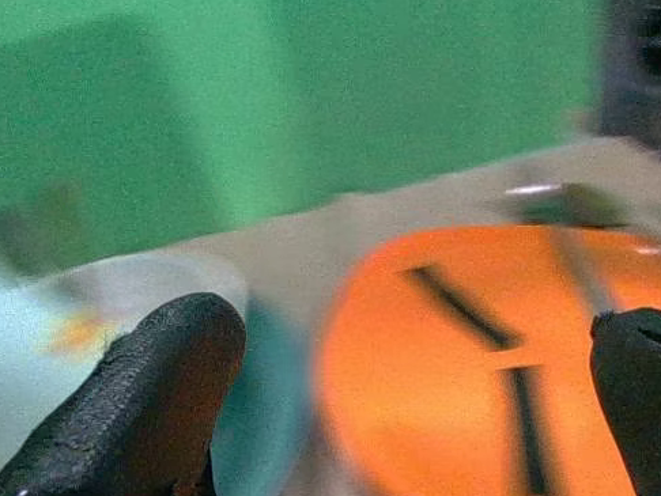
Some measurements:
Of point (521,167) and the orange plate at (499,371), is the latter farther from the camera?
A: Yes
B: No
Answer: B: No
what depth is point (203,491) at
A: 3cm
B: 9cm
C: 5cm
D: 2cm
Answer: B: 9cm
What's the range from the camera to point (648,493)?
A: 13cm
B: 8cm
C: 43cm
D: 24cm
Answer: B: 8cm
